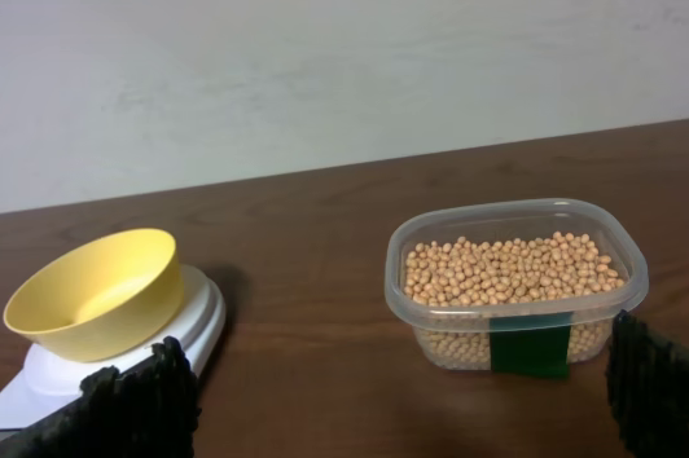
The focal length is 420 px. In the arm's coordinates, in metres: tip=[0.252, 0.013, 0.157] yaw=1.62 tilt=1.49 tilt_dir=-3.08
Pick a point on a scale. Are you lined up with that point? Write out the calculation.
Scale: pixel (44, 387)
Going straight down, the gripper lands: below the picture
Gap right in the picture ~ -0.270 m
Gap up in the picture ~ 0.134 m
Picture right, in the arm's axes = (cos(yaw), sin(yaw)) = (cos(1.62), sin(1.62)) = (-0.049, 0.999)
Picture up, in the arm's axes = (-sin(yaw), cos(yaw)) = (-0.999, -0.049)
Move = gap right * picture right + gap up * picture up = -0.270 * (-0.049, 0.999) + 0.134 * (-0.999, -0.049) = (-0.121, -0.276) m
Goal = tip + move = (0.252, 0.013) + (-0.121, -0.276) = (0.131, -0.263) m
Length of the move = sqrt((-0.121)**2 + (-0.276)**2) = 0.301 m
Lined up (within 0.02 m)? 0.301 >= 0.02, so no
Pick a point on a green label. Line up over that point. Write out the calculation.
Green label: pixel (527, 352)
Going straight down, the gripper lands: below the picture
Gap right in the picture ~ 0.066 m
Gap up in the picture ~ 0.118 m
Picture right, in the arm's axes = (cos(yaw), sin(yaw)) = (cos(1.62), sin(1.62)) = (-0.049, 0.999)
Picture up, in the arm's axes = (-sin(yaw), cos(yaw)) = (-0.999, -0.049)
Move = gap right * picture right + gap up * picture up = 0.066 * (-0.049, 0.999) + 0.118 * (-0.999, -0.049) = (-0.121, 0.060) m
Goal = tip + move = (0.252, 0.013) + (-0.121, 0.060) = (0.131, 0.073) m
Length of the move = sqrt((-0.121)**2 + 0.060**2) = 0.135 m
Already lined up (within 0.02 m)? 0.135 >= 0.02, so no
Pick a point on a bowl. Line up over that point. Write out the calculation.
Bowl: pixel (78, 327)
Going straight down, the gripper lands: below the picture
Gap right in the picture ~ -0.218 m
Gap up in the picture ~ 0.136 m
Picture right, in the arm's axes = (cos(yaw), sin(yaw)) = (cos(1.62), sin(1.62)) = (-0.049, 0.999)
Picture up, in the arm's axes = (-sin(yaw), cos(yaw)) = (-0.999, -0.049)
Move = gap right * picture right + gap up * picture up = -0.218 * (-0.049, 0.999) + 0.136 * (-0.999, -0.049) = (-0.125, -0.224) m
Goal = tip + move = (0.252, 0.013) + (-0.125, -0.224) = (0.127, -0.211) m
Length of the move = sqrt((-0.125)**2 + (-0.224)**2) = 0.257 m
Already lined up (within 0.02 m)? 0.257 >= 0.02, so no
